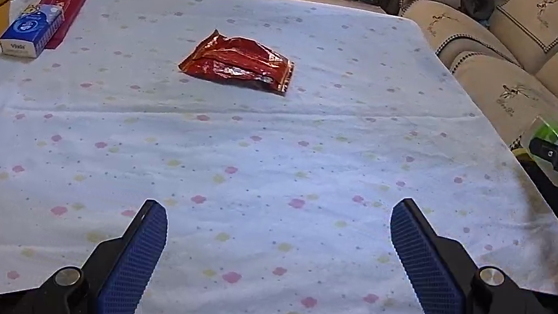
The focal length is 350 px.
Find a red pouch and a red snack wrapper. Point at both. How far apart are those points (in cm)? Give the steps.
Red pouch: pixel (64, 12), depth: about 37.1 cm
Red snack wrapper: pixel (239, 66), depth: about 35.3 cm
Difference across the image: about 24.7 cm
Depth difference = 37.1 - 35.3 = 1.8 cm
Distance = sqrt(difference across the image^2 + depth difference^2) = sqrt(24.7^2 + 1.8^2) = 24.8 cm
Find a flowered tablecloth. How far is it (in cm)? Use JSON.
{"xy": [222, 198], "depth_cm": 23.5}
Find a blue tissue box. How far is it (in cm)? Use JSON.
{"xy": [31, 29], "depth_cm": 30.7}
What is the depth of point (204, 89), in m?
0.328
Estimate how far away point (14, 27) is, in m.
0.303
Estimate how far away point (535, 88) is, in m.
1.193
